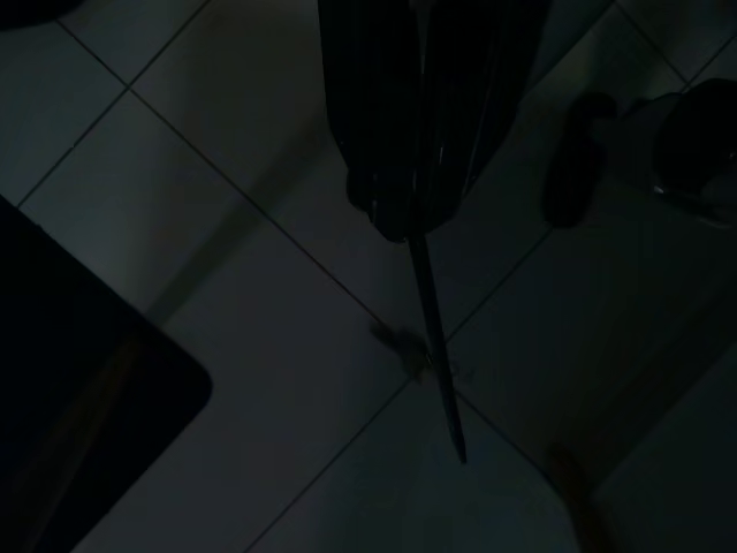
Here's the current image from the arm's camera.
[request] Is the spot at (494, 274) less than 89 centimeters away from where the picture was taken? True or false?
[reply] True
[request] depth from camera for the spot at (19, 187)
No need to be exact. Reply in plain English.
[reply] The spot at (19, 187) lies at roughly 63 centimeters from the camera.
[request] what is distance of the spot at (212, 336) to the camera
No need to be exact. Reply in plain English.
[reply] Looking through the camera, the spot at (212, 336) is about 67 centimeters away.
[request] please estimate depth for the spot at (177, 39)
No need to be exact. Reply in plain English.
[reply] From where the picture was taken, the spot at (177, 39) is about 64 centimeters away.
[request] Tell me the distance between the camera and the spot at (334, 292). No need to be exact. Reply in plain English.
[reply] The z-distance from the camera to the spot at (334, 292) is 69 centimeters.
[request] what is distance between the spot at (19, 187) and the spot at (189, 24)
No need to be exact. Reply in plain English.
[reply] A string stretched from the spot at (19, 187) to the spot at (189, 24) would measure 32 centimeters.
